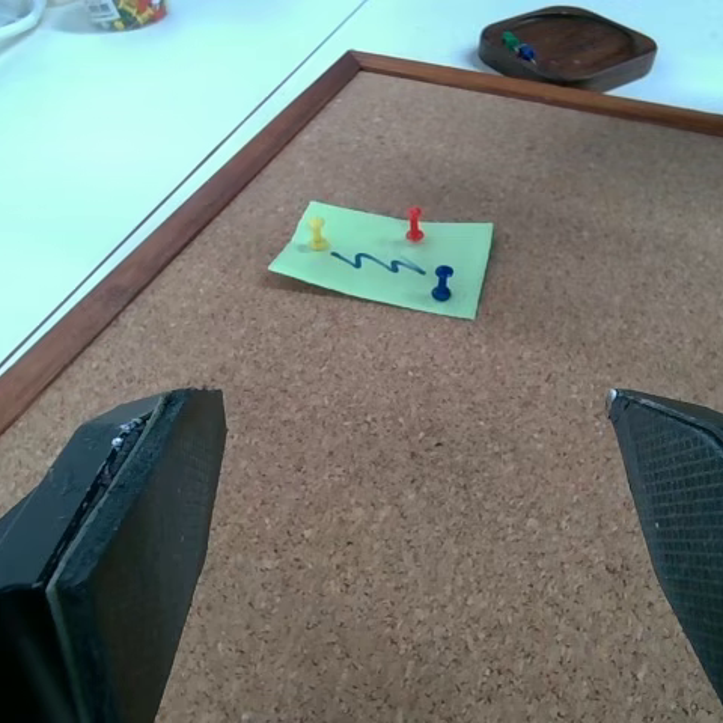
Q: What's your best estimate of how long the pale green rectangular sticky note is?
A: 0.08 m.
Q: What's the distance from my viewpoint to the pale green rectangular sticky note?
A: 0.24 m.
